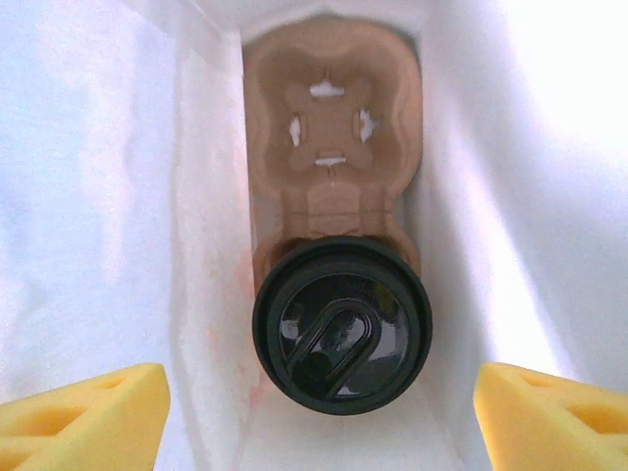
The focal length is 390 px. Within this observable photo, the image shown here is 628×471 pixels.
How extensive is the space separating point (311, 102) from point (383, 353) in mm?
158

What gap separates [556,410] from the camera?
0.217 feet

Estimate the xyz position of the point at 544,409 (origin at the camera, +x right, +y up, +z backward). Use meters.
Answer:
(0.040, -0.030, -0.067)

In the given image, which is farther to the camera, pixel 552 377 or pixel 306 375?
pixel 306 375

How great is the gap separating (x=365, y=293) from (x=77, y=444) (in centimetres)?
13.8

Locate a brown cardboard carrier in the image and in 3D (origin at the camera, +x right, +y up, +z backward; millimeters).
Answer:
[332, 129], at (11, 71, -247)

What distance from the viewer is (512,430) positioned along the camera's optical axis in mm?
77

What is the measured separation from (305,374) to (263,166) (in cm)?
12.2

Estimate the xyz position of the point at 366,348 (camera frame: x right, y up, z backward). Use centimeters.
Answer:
(2.4, -5.2, -18.4)

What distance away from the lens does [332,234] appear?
233 mm

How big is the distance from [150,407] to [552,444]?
79mm

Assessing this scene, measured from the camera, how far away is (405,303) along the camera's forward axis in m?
0.182

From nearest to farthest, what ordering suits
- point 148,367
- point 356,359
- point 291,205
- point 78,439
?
1. point 78,439
2. point 148,367
3. point 356,359
4. point 291,205

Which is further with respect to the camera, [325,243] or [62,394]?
[325,243]

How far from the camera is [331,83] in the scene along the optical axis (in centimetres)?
23.9

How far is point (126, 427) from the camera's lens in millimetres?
74

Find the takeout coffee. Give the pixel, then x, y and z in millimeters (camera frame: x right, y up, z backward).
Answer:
[341,329], at (13, -44, -187)

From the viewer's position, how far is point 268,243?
0.240 metres

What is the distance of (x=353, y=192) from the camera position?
23.0 cm
